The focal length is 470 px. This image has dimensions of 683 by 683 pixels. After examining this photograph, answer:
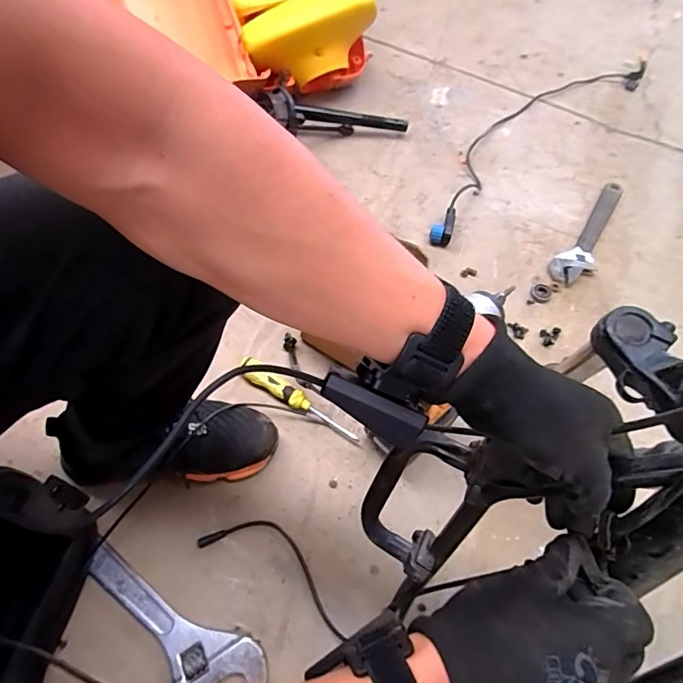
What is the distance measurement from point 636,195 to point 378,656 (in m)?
1.018

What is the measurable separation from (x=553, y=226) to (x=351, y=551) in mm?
685

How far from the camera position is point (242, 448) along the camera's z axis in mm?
601

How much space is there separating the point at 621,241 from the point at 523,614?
817mm

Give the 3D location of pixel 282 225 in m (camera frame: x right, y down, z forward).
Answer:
(-0.027, -0.053, 0.213)

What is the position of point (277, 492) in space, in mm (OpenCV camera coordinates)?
(-86, 203, 631)

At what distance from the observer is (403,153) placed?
0.986m

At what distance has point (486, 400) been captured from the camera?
277 mm

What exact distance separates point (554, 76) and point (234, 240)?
4.039 feet

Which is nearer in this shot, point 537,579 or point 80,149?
point 80,149

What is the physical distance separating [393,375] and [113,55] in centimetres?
19.4

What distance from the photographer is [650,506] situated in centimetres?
28.9

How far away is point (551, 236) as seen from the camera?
2.861 feet

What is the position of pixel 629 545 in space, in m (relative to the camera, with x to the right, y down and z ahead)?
(0.189, 0.134, 0.308)

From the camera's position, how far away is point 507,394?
0.271 meters

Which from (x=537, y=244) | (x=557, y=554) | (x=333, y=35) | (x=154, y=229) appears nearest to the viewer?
(x=154, y=229)

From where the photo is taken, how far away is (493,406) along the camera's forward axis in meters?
0.278

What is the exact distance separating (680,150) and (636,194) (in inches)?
7.88

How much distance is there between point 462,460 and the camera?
0.354 meters

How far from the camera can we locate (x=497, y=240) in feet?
2.885

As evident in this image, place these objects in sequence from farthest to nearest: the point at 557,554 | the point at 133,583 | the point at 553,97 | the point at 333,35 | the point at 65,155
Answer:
the point at 553,97, the point at 333,35, the point at 133,583, the point at 557,554, the point at 65,155

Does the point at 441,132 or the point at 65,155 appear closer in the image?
the point at 65,155

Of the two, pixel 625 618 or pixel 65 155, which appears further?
pixel 625 618
